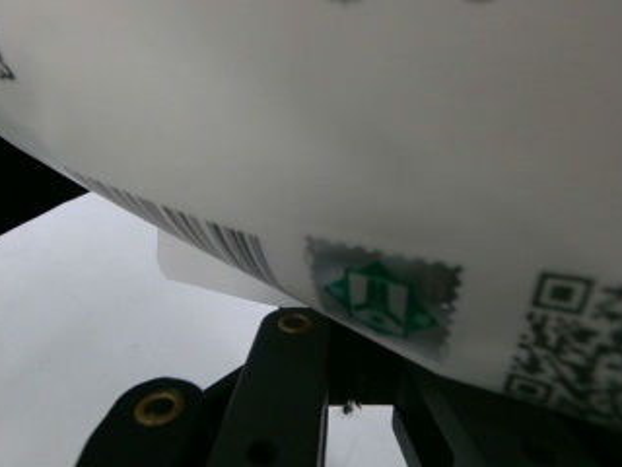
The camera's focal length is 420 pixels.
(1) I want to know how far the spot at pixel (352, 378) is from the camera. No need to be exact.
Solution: approximately 8cm
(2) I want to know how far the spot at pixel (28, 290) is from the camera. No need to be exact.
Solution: approximately 26cm
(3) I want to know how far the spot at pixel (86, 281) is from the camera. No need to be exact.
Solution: approximately 25cm
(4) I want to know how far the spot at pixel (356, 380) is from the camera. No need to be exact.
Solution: approximately 8cm
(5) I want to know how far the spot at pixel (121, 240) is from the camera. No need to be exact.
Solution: approximately 28cm
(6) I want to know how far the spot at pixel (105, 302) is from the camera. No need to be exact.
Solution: approximately 24cm
